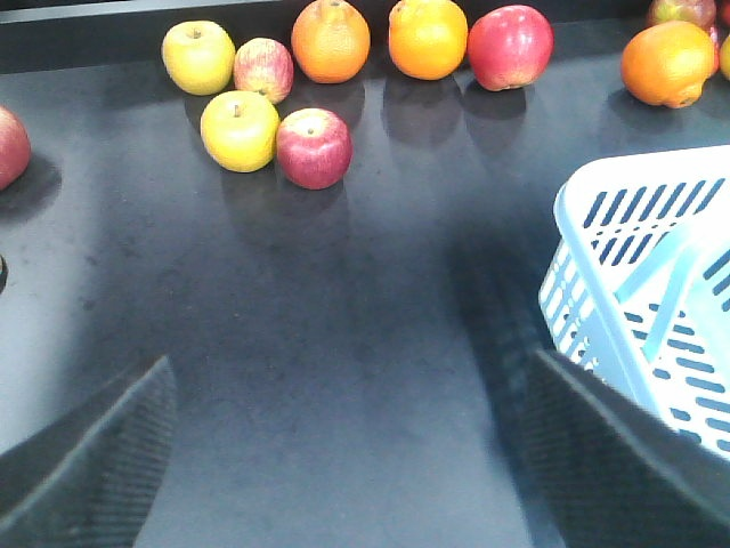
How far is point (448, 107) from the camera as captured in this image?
66.5 centimetres

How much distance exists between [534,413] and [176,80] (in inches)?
24.41

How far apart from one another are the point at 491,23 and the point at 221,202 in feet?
1.150

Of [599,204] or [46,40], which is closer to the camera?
[599,204]

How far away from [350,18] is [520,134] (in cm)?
22.9

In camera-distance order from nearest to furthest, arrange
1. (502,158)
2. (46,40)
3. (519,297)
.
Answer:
(519,297), (502,158), (46,40)

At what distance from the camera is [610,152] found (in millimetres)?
620

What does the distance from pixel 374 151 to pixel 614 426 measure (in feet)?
1.820

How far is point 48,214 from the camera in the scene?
0.570 meters

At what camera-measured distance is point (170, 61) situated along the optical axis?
2.072 ft

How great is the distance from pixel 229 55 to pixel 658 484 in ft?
2.109

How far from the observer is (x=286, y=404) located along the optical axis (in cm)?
46.2

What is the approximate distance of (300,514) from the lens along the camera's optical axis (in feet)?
1.370

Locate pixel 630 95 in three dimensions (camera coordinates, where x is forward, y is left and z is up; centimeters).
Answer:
(67.8, -33.7, 18.0)

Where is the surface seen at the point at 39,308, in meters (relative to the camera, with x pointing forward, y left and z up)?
(0.508, 0.272, -0.055)

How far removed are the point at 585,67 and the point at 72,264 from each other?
626mm

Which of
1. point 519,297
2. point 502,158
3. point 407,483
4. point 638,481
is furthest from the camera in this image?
point 502,158

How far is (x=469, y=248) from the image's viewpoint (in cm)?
55.1

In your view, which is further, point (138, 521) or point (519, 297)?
point (519, 297)

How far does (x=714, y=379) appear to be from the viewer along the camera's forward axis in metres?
0.475

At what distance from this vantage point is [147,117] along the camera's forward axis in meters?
0.652

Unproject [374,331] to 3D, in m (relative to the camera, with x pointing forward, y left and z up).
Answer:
(0.500, -0.025, -0.075)

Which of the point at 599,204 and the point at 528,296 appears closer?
the point at 599,204
